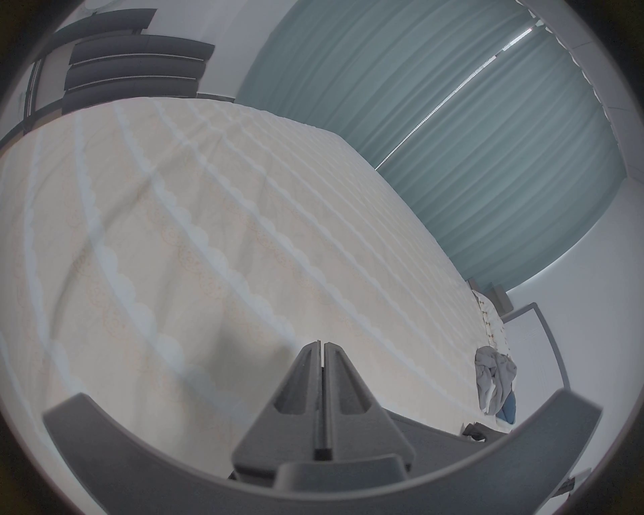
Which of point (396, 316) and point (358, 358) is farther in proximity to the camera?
point (396, 316)

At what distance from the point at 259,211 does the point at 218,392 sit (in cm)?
18.9

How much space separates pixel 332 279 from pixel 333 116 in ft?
4.975

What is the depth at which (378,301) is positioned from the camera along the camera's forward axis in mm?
253

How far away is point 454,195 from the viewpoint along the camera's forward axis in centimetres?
109.5

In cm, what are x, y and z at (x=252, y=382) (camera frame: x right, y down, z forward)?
(-5.2, 9.4, 10.9)

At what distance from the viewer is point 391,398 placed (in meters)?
0.169

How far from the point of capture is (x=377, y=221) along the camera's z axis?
17.03 inches

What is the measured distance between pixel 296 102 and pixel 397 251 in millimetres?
1644

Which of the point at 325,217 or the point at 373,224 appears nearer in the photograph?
the point at 325,217

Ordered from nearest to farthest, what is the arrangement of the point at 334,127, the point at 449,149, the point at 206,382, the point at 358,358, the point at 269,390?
the point at 206,382, the point at 269,390, the point at 358,358, the point at 449,149, the point at 334,127

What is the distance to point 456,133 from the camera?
87.9 centimetres

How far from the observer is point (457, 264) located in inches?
52.41

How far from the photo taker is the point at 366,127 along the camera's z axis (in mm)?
1123

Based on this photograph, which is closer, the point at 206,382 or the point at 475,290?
the point at 206,382

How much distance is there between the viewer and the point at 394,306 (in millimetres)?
275

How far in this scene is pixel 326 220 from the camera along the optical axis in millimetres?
285

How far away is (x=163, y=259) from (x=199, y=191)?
0.298 ft

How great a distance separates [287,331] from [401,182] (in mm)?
1419

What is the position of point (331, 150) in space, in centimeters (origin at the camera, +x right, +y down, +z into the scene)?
(4.0, -41.1, 59.7)

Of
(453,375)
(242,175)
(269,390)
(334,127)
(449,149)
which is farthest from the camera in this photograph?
(334,127)

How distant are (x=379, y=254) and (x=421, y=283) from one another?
173 millimetres

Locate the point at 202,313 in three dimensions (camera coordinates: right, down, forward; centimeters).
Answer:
(-9.0, 4.3, 11.4)
